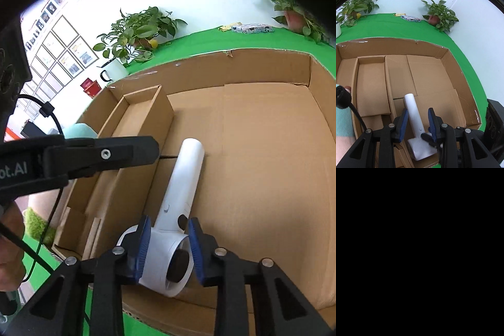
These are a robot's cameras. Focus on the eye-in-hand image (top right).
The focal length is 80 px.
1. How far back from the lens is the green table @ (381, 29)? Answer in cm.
37.5
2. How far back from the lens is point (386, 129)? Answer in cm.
6.6
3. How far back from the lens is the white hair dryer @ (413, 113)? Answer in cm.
17.6
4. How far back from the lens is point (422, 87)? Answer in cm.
26.5
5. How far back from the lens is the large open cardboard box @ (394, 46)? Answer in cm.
25.7
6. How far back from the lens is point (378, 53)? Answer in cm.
25.3
